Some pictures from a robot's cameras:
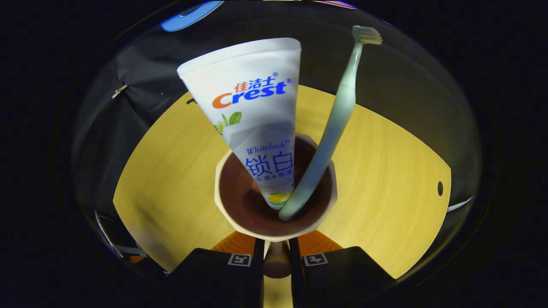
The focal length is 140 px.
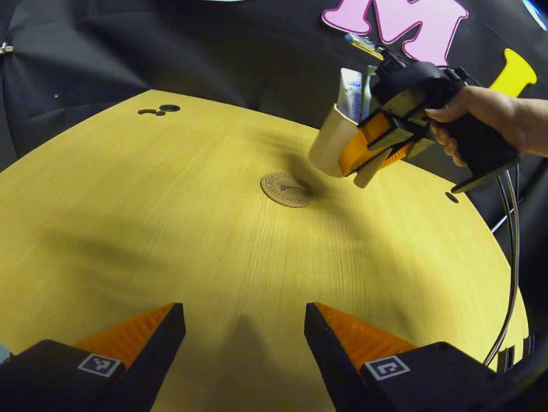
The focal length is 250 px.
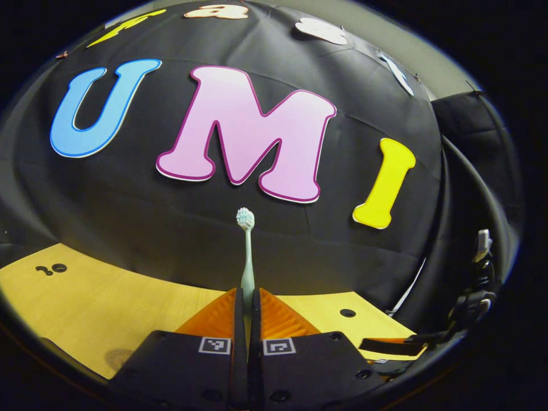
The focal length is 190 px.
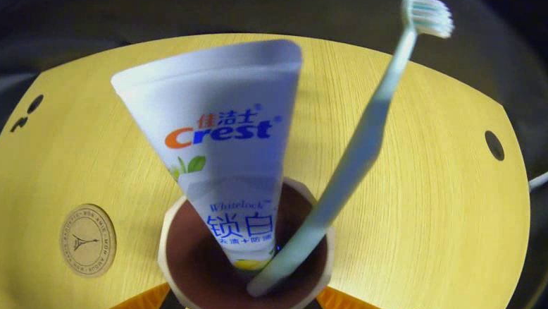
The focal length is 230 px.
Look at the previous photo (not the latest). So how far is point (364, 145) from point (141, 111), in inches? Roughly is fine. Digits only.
22

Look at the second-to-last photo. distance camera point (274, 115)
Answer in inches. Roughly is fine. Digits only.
14

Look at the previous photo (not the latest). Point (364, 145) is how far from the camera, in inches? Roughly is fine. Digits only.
17

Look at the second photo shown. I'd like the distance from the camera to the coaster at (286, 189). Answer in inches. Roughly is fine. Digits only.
16

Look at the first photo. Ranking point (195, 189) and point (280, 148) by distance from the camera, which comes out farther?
point (195, 189)

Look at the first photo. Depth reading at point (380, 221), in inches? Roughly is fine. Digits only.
7

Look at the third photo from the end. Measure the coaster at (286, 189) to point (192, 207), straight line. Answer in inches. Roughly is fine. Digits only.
6

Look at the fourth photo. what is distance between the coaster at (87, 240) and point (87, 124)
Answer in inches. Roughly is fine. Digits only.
7

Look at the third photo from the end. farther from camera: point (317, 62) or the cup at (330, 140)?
point (317, 62)

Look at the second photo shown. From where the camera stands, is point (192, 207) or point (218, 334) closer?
point (218, 334)

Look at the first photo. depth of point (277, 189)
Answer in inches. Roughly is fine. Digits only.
3

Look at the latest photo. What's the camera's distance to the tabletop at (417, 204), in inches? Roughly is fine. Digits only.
8

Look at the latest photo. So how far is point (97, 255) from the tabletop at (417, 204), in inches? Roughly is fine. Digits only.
13

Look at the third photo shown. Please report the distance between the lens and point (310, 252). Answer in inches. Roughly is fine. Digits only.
18

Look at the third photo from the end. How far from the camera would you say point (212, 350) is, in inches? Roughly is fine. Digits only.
7

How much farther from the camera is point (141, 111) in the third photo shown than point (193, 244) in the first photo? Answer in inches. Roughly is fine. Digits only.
3

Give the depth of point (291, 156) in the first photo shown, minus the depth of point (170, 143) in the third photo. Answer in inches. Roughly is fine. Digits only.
-9

